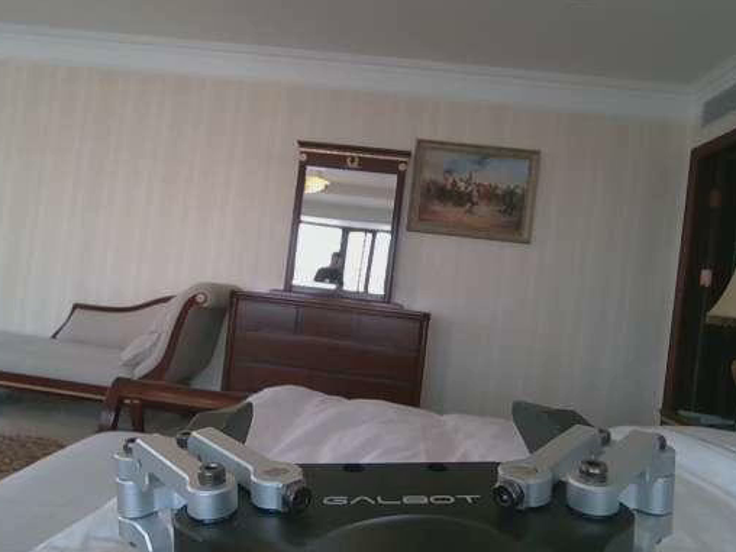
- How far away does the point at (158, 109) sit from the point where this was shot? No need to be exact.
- 3.7 meters
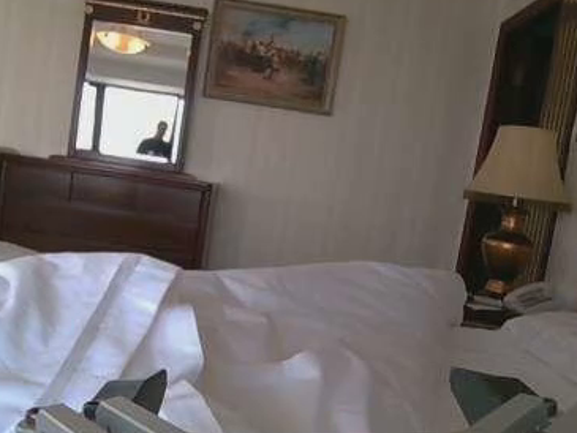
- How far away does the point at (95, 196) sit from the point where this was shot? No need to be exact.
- 3.2 meters
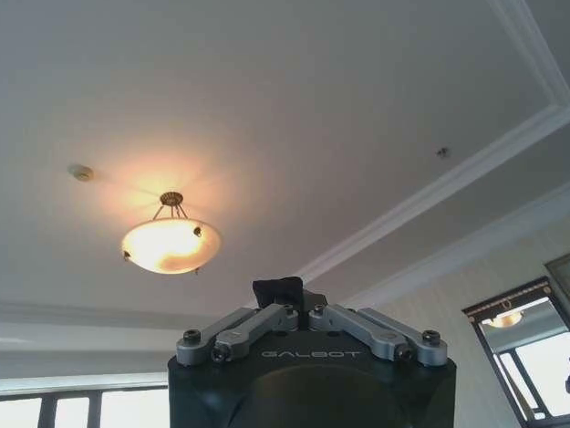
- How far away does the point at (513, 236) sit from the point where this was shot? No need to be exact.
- 3.1 meters
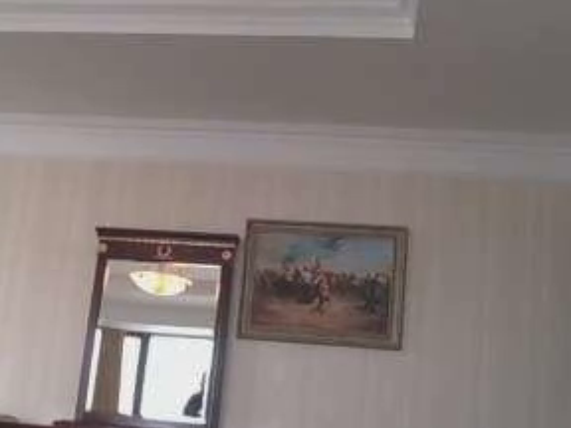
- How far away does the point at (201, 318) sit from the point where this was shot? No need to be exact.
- 3.7 meters
